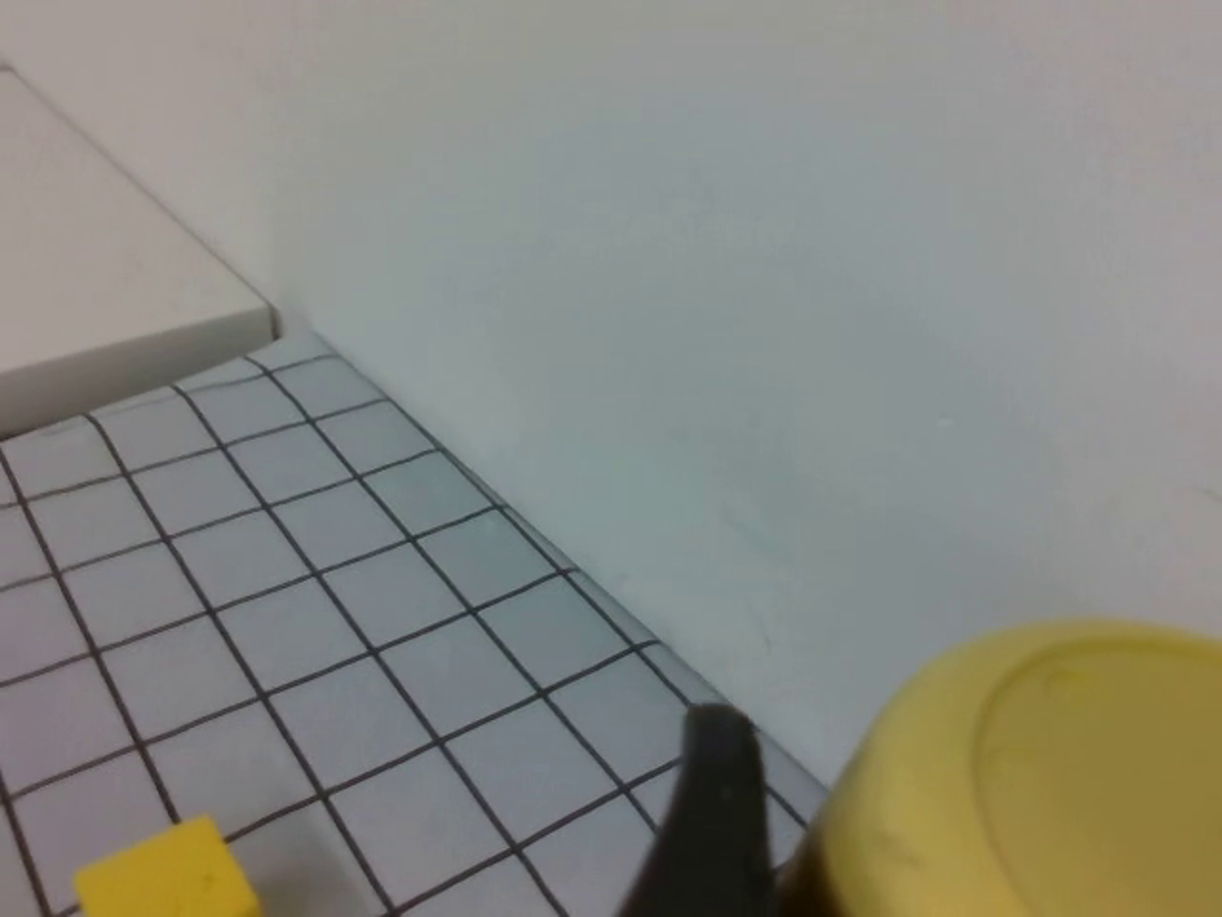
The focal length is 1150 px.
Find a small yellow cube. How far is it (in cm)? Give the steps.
Location: (180, 870)
Edge pixels: (86, 866), (239, 866)
Size in pixels = 239 − 86 = 153 px
True size ≈ 4.1 cm
Distance from the camera = focal length × true size / size in pixels = 1150 × 4.1 / 153 = 30.8 cm
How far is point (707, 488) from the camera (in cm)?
36.1
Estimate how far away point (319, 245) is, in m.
0.532
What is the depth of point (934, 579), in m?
0.296
